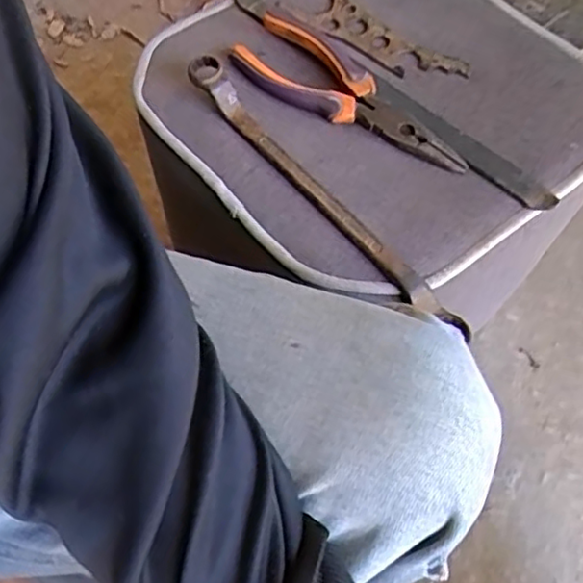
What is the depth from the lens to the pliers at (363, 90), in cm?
44.9
